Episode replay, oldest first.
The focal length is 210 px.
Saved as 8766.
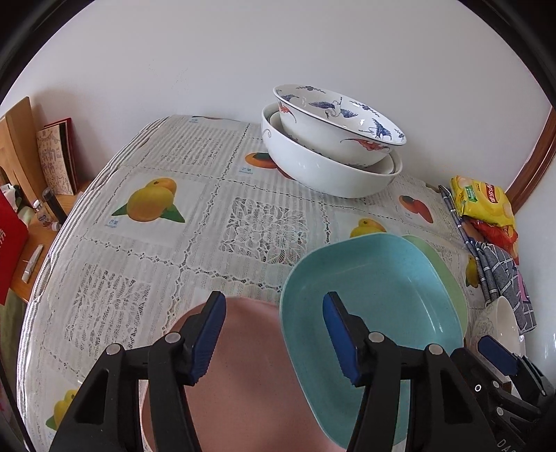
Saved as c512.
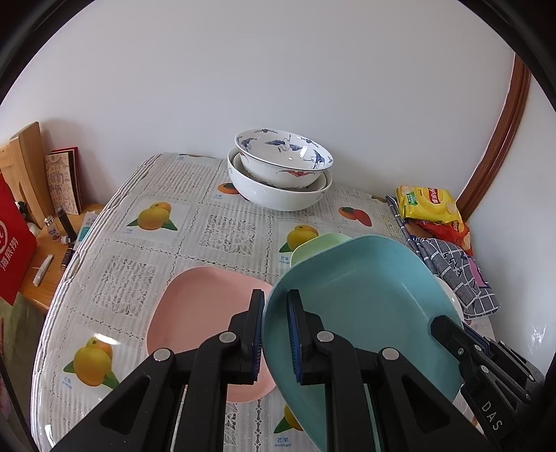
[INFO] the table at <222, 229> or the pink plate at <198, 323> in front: pink plate
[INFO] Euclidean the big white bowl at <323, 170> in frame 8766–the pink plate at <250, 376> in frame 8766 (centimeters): 19.0
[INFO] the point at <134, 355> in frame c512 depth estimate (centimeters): 17.0
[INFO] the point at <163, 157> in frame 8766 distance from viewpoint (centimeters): 24.5
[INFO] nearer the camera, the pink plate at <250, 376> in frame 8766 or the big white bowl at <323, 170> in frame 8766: pink plate
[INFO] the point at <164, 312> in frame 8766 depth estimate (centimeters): 14.4
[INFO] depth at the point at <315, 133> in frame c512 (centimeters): 43.7
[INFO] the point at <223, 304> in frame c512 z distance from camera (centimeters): 23.5
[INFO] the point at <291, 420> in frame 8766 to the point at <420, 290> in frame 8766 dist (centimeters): 14.7
